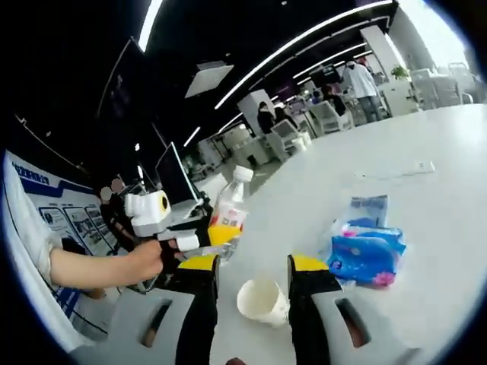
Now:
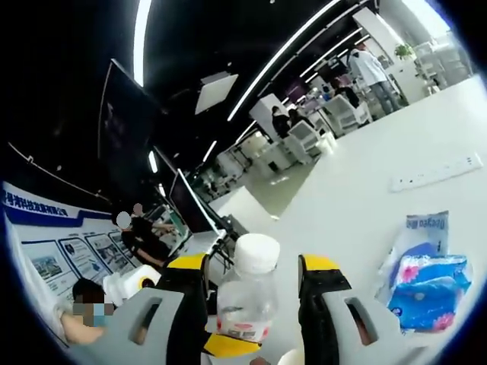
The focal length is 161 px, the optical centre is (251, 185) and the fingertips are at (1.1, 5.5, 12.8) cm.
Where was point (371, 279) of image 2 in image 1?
[316, 240]
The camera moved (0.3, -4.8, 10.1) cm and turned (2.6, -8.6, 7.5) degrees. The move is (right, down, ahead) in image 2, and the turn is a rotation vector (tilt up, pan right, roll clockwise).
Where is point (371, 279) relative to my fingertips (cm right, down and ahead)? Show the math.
Same point in image 1: (316, 240)
Lens distortion: too large to triangulate
Depth by eye ≈ 18.1 cm
Right of the camera ≈ 20.6 cm
Down from the camera ≈ 16.1 cm
From the fingertips = (right, down, depth) - fingertips = (20.6, 16.1, 18.1) - (1.1, 5.5, 12.8) = (19.5, 10.6, 5.3) cm
Between the fingers? no
